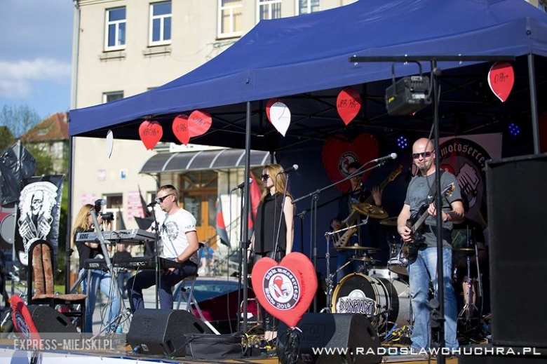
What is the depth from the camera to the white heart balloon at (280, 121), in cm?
715.6
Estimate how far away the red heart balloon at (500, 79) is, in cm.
594.5
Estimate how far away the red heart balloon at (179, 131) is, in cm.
803.1
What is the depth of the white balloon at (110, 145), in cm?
871.1
